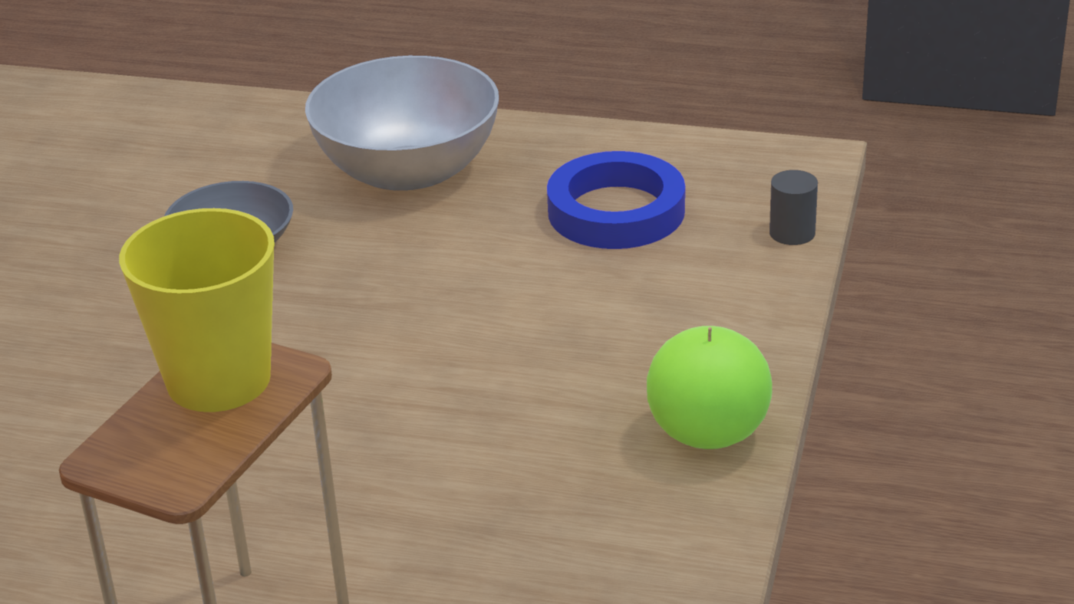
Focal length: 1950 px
Operator: Measure the width of the roll of tape at (616, 223) from the image.
Robot: 0.4 ft
Operator: Which object is physically larger, the cup at (210, 323) or the cylinder at (793, 207)?
Robot: The cup
Operator: Would you mind estimating how wide the cup at (210, 323) is?
Robot: 0.2 ft
Operator: teleop here, will the cylinder at (793, 207) fit between the pads at 0.2 ft open? True or false?
Robot: True
Operator: how wide would u say the bowl at (403, 119) is
Robot: 0.5 ft
Operator: Depth-wise, the cup at (210, 323) or the roll of tape at (616, 223): which comes first?
Robot: The cup
Operator: Judging from the image, how far is the cylinder at (793, 207) from the roll of tape at (616, 223)?
Robot: 0.4 ft
